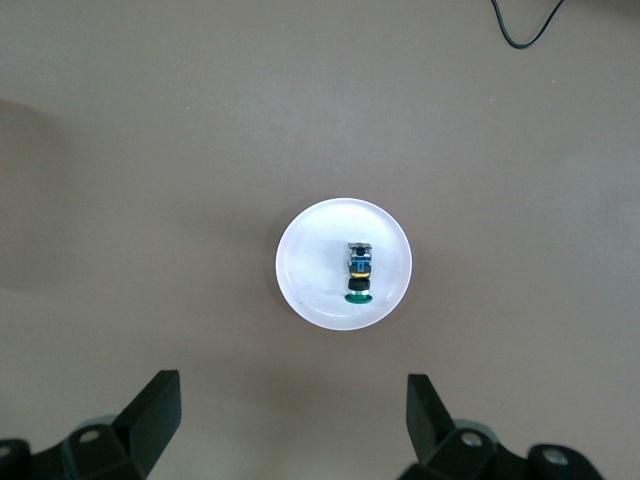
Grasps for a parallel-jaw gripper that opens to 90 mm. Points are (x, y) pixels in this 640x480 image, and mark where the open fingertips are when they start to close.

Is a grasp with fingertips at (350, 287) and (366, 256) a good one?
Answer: No

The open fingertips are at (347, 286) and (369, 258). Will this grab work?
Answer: No

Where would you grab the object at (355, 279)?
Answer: [[340, 272], [376, 272]]

